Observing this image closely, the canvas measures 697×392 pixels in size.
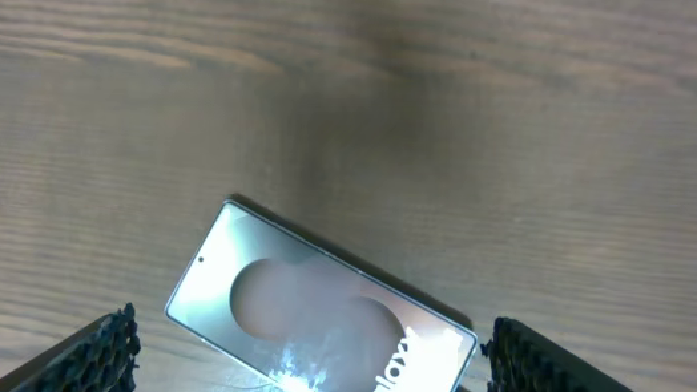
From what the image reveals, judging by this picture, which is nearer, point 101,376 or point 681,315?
point 101,376

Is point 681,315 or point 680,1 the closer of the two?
point 681,315

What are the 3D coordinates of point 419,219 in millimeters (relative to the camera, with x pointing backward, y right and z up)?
(-261, 42, -14)

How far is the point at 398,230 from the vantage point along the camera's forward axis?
26.0 cm

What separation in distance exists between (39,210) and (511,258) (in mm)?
291

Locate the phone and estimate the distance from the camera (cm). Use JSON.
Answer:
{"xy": [318, 315], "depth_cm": 25.1}

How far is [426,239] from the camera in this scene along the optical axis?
0.260 metres

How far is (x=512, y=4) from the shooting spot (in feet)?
0.930

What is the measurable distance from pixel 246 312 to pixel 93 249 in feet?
0.341

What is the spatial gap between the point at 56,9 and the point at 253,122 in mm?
163

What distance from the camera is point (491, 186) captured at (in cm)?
26.5

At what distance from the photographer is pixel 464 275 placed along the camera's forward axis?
0.257 m

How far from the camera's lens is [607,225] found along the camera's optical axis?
0.262m

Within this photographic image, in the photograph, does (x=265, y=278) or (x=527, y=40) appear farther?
(x=527, y=40)

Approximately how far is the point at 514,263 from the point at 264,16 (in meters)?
0.221

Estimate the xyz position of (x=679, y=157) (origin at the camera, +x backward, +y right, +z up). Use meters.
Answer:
(-0.269, 0.197, 0.023)

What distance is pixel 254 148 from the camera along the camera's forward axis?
267 millimetres

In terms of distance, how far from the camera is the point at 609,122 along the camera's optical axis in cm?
27.2
